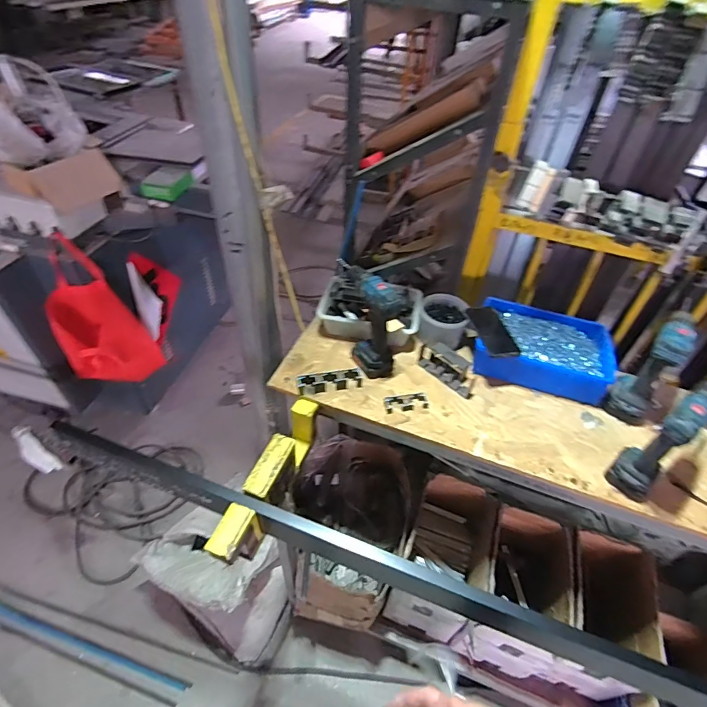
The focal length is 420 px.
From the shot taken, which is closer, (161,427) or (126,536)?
(126,536)

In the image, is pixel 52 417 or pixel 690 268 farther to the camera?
pixel 52 417

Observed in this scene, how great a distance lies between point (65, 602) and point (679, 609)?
210.8 cm

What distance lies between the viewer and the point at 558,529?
110.2 centimetres

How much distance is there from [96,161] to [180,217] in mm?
271

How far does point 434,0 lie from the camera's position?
687mm

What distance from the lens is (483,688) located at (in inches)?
48.47

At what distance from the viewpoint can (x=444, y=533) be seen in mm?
1297

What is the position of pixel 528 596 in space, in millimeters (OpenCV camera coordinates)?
(496, 689, 1160)

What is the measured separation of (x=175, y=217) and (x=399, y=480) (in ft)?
3.79

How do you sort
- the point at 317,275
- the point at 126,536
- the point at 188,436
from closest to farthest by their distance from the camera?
the point at 126,536, the point at 188,436, the point at 317,275

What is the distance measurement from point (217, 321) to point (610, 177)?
68.28 inches

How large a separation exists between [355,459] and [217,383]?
1104 millimetres

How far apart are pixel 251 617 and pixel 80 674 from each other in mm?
522

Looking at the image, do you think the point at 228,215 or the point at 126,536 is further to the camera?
the point at 126,536

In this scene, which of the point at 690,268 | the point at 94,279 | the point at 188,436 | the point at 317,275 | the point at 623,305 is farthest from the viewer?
the point at 317,275

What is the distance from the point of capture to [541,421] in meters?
0.87

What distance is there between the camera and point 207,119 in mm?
774

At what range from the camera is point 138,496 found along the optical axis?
1.62 m

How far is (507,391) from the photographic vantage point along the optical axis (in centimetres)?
93.3

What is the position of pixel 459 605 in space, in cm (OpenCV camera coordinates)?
(17.4, 41.3, 67.4)

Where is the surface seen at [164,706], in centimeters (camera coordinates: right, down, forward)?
(-55.3, 104.1, 124.6)

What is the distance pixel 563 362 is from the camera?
92.3 centimetres
